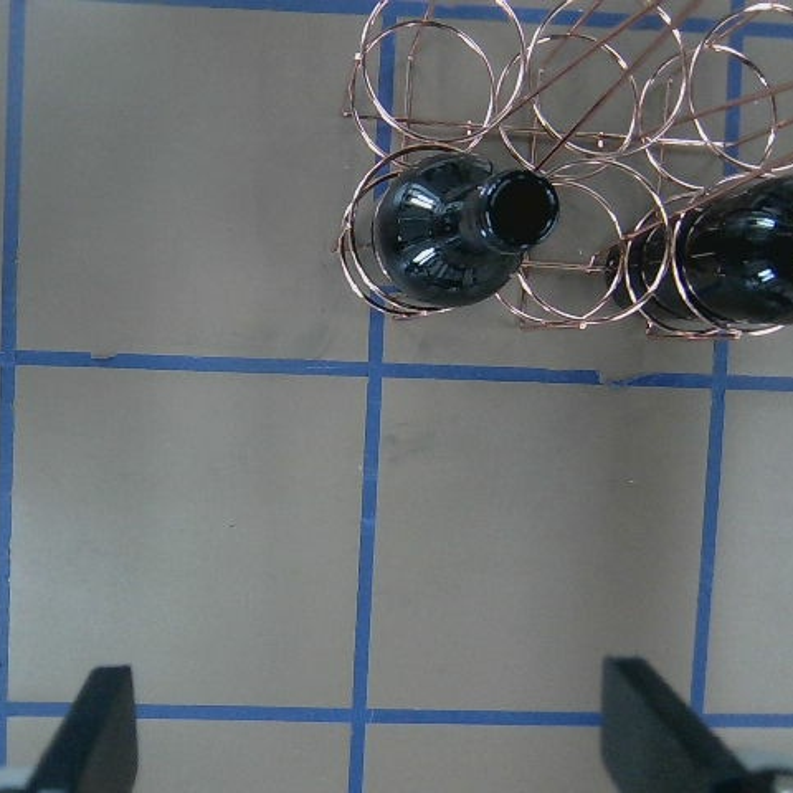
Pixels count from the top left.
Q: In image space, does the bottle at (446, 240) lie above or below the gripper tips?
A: Above.
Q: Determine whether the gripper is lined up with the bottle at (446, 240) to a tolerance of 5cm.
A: No.
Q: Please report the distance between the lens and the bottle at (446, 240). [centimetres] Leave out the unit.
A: 32.8
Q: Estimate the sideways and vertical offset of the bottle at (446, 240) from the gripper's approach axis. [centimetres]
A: 4.8 right, 11.0 up
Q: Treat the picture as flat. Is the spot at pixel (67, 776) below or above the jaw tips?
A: Below.
